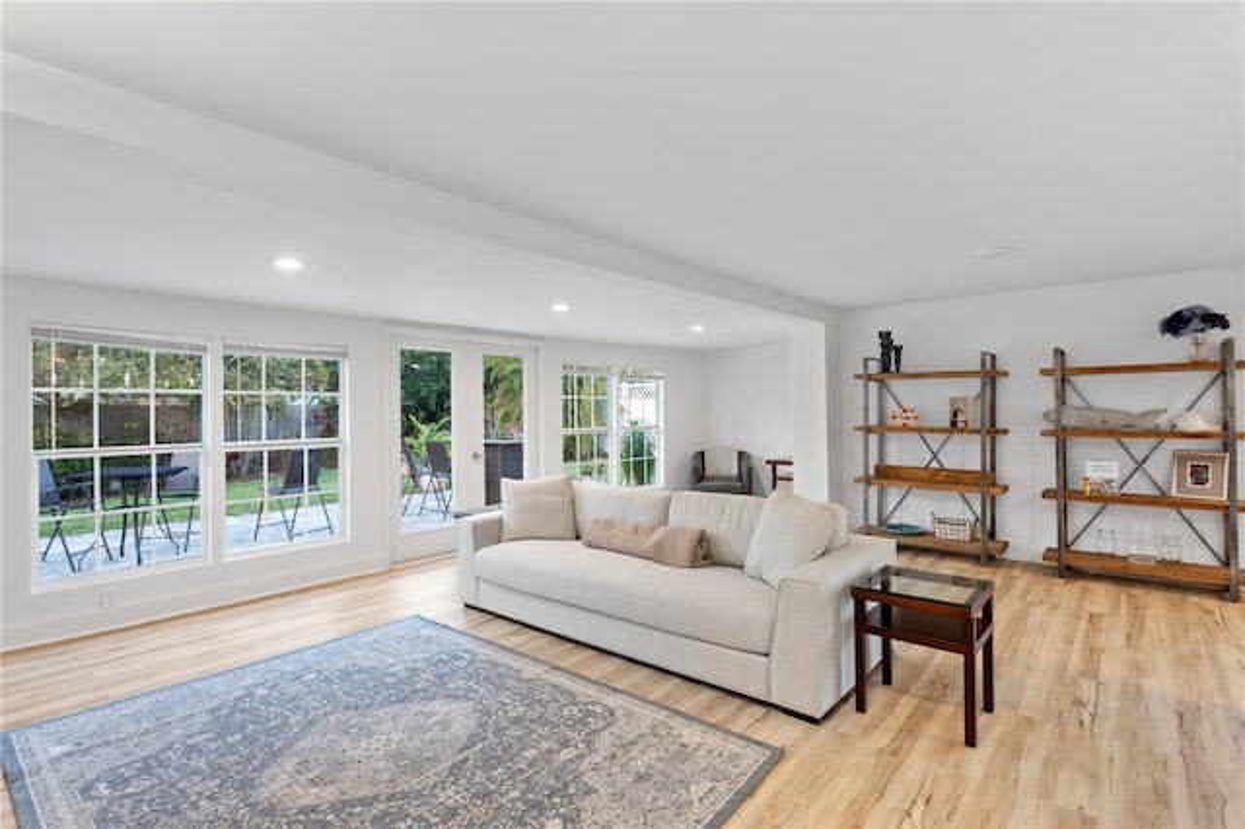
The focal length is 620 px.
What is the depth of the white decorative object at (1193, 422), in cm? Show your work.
Edge pixels: (1172, 425), (1219, 425)
Real size ≈ 31.5 cm
Apparent size = 1219 - 1172 = 47 px
Depth = focal length × real size / apparent size = 620 × 31.5 / 47 = 415.5 cm
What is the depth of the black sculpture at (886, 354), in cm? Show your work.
Edge pixels: (885, 330), (887, 372)
Real size ≈ 37.0 cm
Apparent size = √((887 - 885)² + (372 - 330)²) = 42 px
Depth = focal length × real size / apparent size = 620 × 37.0 / 42 = 546.2 cm
